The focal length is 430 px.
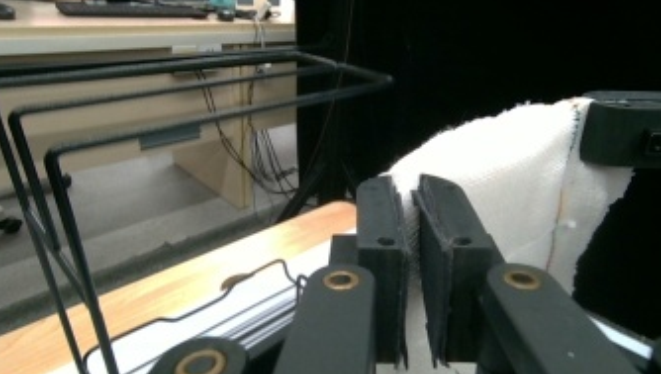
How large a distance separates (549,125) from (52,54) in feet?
4.37

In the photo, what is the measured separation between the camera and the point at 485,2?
3.873ft

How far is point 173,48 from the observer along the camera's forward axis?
1376 millimetres

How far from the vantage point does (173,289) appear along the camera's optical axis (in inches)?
19.88

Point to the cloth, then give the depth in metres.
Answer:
(507,179), 0.146 metres

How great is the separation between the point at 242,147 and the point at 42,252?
1.47m

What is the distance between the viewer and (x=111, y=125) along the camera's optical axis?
1381 mm

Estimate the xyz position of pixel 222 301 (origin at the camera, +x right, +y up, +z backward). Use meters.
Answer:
(-0.114, -0.122, -0.467)

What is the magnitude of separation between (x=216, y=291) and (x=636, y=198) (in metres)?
1.05

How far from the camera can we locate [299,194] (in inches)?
63.48

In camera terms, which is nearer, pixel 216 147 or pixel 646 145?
pixel 646 145

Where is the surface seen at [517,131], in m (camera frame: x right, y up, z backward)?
(0.069, 0.020, -0.152)

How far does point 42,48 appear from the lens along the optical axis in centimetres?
114.4

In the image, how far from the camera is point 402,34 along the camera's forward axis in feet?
4.68

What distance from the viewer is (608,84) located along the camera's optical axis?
100.3cm

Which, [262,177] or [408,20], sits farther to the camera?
[262,177]

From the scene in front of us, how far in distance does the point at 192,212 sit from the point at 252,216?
236mm
